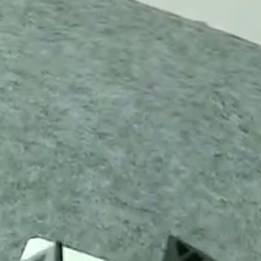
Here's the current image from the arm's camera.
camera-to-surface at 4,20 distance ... 14.2 in
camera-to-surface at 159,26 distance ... 16.2 in
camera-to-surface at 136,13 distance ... 16.4 in
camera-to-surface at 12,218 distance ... 10.0 in
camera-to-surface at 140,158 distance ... 12.1 in
